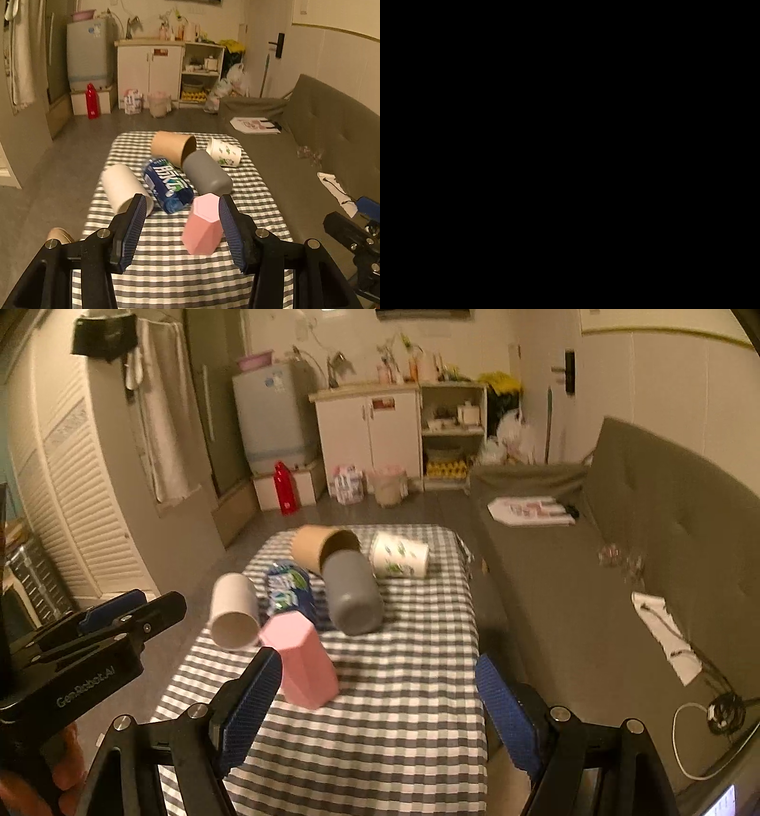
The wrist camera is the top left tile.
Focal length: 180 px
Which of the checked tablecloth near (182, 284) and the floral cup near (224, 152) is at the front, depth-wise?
That's the checked tablecloth.
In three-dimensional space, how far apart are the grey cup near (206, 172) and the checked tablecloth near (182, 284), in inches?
I get 8.3 inches.
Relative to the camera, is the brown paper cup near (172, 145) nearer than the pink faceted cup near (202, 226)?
Nope
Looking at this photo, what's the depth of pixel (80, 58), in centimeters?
It's roughly 144.8 centimeters from the lens.
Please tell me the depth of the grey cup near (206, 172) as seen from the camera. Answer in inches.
Close to 14.0 inches.
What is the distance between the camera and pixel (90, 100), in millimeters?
About 1634 millimeters from the camera.
